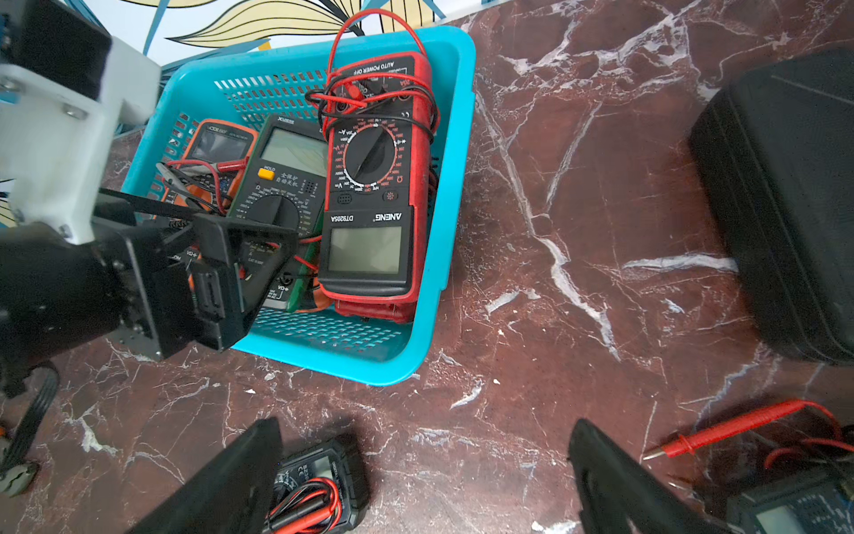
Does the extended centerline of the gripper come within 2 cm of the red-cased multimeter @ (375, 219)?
nope
